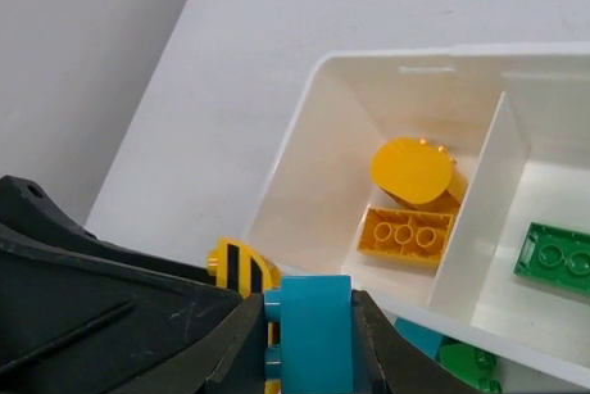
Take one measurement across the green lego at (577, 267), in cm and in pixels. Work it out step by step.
Actual span ≈ 3.1 cm
Edge pixels: (572, 290), (586, 234)
Apparent span = sqrt((586 - 572)^2 + (290 - 234)^2) = 58 px
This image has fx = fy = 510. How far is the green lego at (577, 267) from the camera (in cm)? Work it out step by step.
Depth = focal length * actual span / apparent span = 510 * 3.1 / 58 = 27.3 cm
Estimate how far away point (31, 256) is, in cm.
15.1
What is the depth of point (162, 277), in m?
0.158
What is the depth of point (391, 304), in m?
0.236
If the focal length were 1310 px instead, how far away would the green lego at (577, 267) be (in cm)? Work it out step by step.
Depth = focal length * actual span / apparent span = 1310 * 3.1 / 58 = 70.0 cm
